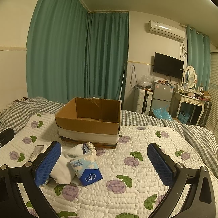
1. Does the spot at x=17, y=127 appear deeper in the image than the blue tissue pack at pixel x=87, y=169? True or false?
True.
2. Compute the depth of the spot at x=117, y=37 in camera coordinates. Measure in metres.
1.860 m.
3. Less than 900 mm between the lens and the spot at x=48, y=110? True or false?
True.
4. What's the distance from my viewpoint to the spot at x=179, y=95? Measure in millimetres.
1707 mm.
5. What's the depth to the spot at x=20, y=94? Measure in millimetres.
633 mm.
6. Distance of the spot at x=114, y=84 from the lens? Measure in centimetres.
223.2 cm.
